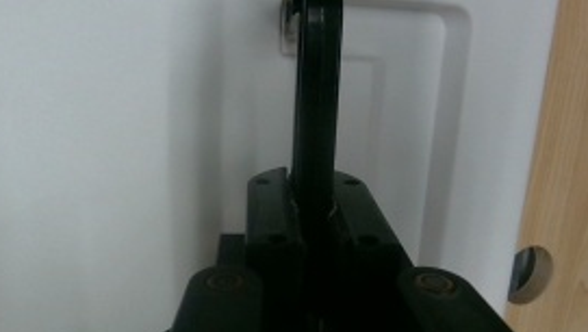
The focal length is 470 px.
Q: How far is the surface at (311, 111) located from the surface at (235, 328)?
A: The distance is about 4.3 cm.
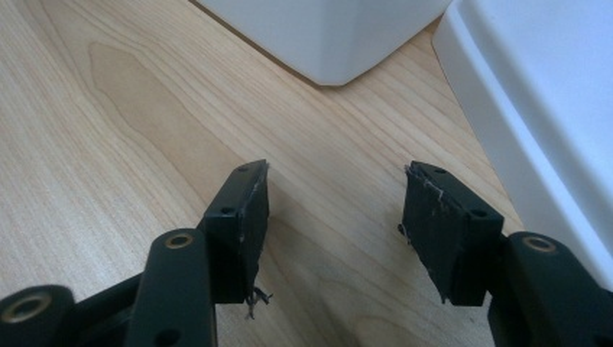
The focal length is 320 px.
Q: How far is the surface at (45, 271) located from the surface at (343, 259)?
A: The distance is about 9.7 cm.
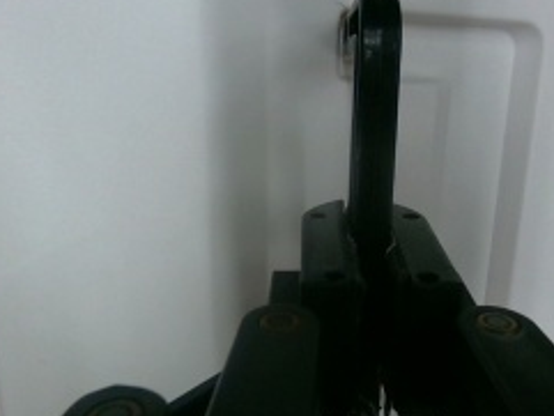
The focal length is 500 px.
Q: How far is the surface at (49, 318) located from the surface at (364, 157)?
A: The distance is about 25.3 cm.
